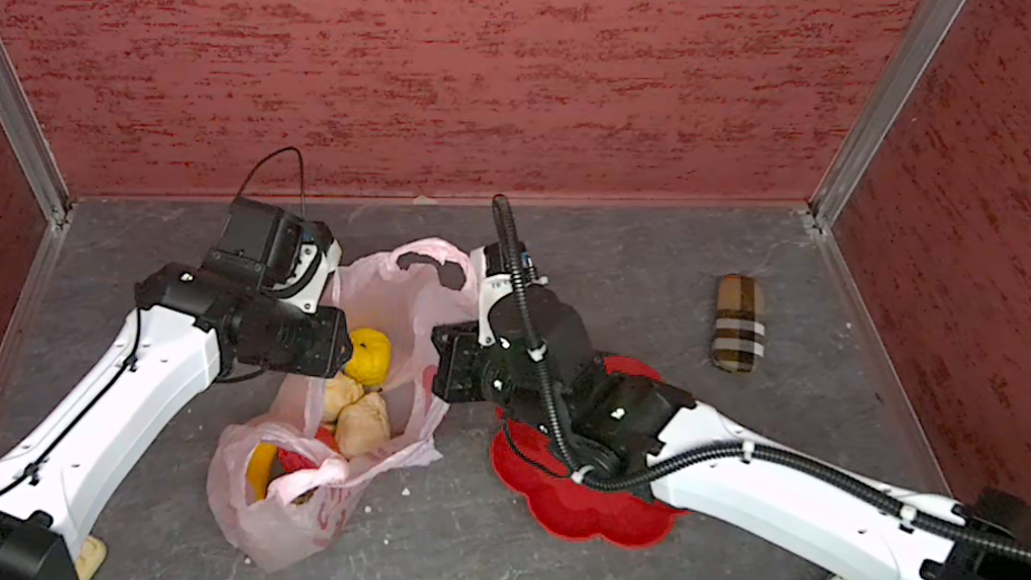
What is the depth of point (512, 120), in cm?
114.7
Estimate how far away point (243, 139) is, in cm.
117.8
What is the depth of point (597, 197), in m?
1.27
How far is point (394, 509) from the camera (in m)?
0.93
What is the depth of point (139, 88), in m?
1.11
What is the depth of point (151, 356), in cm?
54.4
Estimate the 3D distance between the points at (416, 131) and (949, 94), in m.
0.68
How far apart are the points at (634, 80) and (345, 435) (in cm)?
61.0
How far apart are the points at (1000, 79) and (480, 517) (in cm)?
77.8
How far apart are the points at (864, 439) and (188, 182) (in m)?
1.01
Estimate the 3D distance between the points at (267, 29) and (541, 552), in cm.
72.2
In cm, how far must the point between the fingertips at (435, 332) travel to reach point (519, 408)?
17.5
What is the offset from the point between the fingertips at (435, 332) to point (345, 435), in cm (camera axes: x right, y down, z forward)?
-10.0, 12.8, 12.3
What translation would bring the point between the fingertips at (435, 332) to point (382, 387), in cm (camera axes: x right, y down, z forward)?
-6.0, 8.2, 19.4
